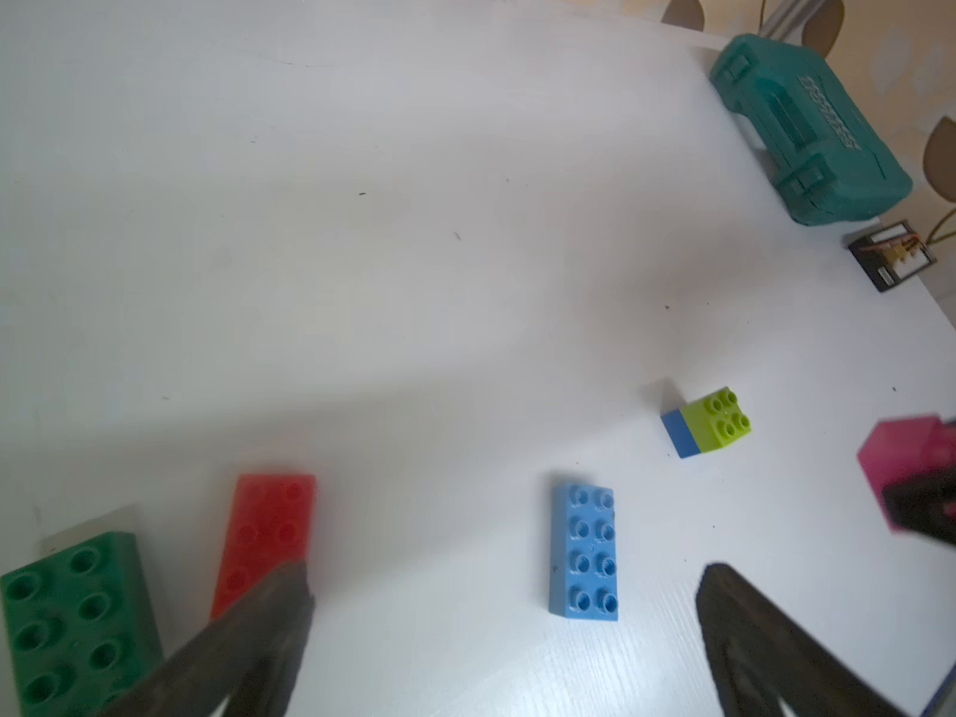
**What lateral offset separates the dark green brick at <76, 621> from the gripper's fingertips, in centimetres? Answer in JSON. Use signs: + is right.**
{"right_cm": -15.4}

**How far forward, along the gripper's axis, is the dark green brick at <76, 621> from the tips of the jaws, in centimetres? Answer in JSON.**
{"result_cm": 2.6}

